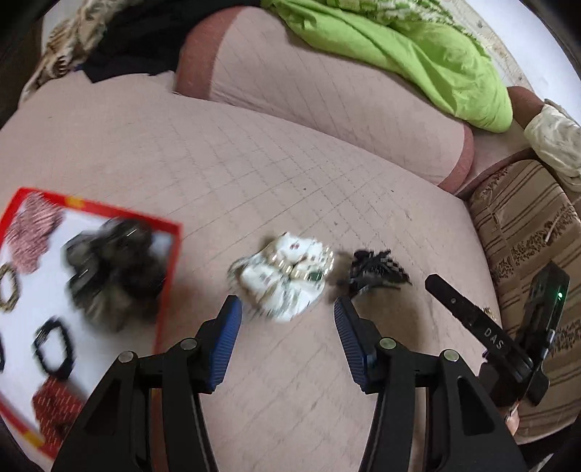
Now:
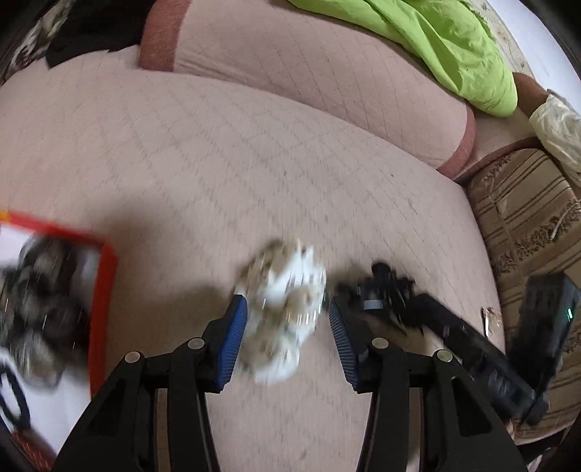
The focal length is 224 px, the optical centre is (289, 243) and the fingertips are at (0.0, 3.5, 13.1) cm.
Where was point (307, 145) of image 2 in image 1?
[322, 167]
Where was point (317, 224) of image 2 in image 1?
[328, 227]
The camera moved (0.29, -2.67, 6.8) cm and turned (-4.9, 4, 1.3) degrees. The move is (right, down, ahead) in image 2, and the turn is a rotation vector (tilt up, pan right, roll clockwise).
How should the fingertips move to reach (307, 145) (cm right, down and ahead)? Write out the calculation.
Match in image 1: (322, 167)
Lens distortion: small
Without the rotation = (322, 167) rotated by (4.9, -4, -1.3) degrees = (305, 145)
Parallax in x = 305 - 307 = -2 px, too small to triangulate
Depth by eye ≈ 25.5 cm
Right of the camera ≈ 2.3 cm
Down from the camera ≈ -11.9 cm
Offset = (right, down, depth) - fingertips = (2.3, -11.9, 25.5) - (0.0, 3.5, 13.1) = (2.3, -15.4, 12.4) cm
Between the fingers? no
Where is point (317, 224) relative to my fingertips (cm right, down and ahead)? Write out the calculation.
Match in image 1: (328, 227)
Lens distortion: small
Without the rotation = (328, 227) rotated by (4.9, -4, -1.3) degrees = (312, 207)
Parallax in y = 207 - 224 = -17 px
Pixels from centre = 207 - 243 = -36 px
Depth = (focal length × move down - pixels from centre × move ahead) / parallax = (224 × (-2.67) - (-36) × 6.8) / (-17) = (-598.08 - (-244.8)) / (-17) = -353.28 / (-17) = 20.8 cm
Right of the camera = (x - centre x) × depth / focal length = (317 - 289) × 20.8 / 224 = 2.6 cm
Down from the camera = (y - centre y) × depth / focal length = (224 - 243) × 20.8 / 224 = -1.8 cm
Offset = (right, down, depth) - fingertips = (2.6, -1.8, 20.8) - (0.0, 3.5, 13.1) = (2.6, -5.3, 7.7) cm
Between the fingers? no
